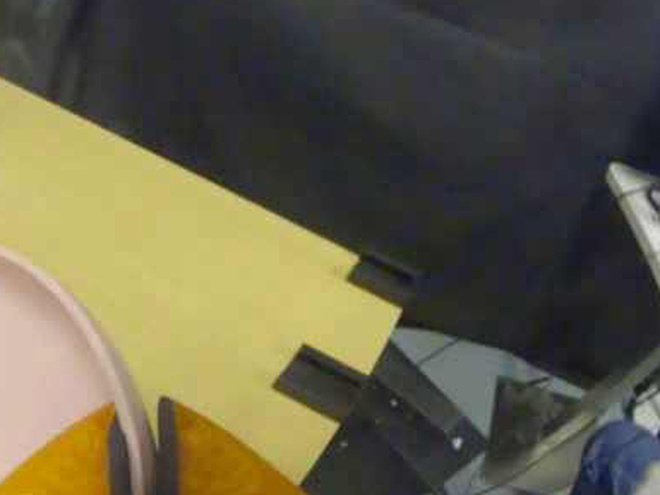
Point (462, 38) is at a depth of 92 centimetres.
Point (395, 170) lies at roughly 109 centimetres from the camera.
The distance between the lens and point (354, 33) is 96 centimetres.
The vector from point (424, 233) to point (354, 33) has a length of 47 centimetres.
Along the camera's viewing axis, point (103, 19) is 105 centimetres out.
